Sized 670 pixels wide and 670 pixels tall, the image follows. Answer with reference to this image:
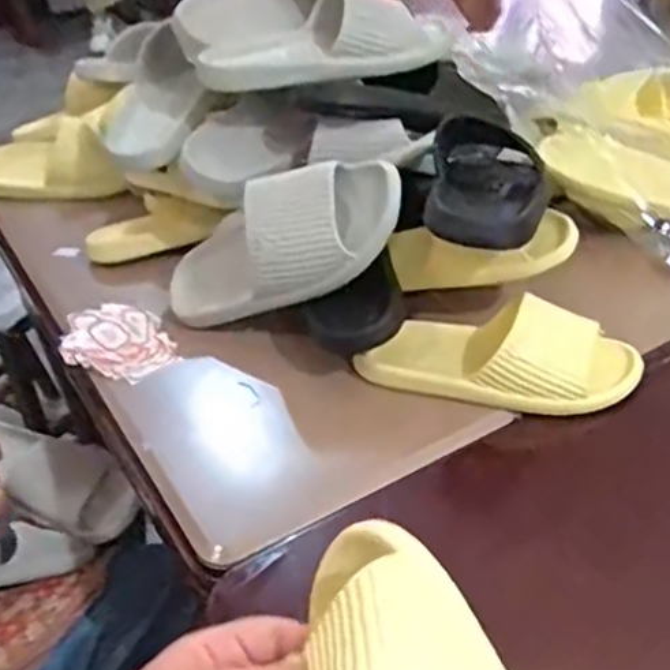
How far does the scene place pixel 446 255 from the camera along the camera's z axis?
77.2 centimetres

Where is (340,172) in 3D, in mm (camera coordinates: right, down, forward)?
(6, -147, 769)

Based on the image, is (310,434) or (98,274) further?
(98,274)

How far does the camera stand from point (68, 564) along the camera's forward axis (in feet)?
3.008

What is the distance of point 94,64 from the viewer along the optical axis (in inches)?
46.22

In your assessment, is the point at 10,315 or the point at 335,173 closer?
the point at 335,173

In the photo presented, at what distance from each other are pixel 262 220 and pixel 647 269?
0.434 meters

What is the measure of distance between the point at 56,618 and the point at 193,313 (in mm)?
363

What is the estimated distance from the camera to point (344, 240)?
0.742m

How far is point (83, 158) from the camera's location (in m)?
1.121

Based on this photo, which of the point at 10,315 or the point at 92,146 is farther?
the point at 10,315

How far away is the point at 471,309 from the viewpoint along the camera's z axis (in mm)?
847

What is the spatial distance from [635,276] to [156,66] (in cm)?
61.3

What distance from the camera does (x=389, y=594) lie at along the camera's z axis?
35.1 cm

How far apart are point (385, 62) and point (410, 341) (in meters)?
0.312

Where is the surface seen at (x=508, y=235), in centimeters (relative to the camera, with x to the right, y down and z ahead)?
(14.0, -7.9, 66.2)

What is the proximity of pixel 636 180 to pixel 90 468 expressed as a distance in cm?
72.3

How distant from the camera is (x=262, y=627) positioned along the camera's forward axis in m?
0.386

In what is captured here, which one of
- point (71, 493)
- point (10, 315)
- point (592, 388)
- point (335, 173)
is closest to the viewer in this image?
point (592, 388)

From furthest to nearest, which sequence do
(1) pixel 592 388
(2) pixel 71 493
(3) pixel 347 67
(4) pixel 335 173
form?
1. (2) pixel 71 493
2. (3) pixel 347 67
3. (4) pixel 335 173
4. (1) pixel 592 388

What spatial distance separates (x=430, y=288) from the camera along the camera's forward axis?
2.579 ft

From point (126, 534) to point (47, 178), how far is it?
1.708ft

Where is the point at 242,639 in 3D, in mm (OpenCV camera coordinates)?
(-44, 146, 382)
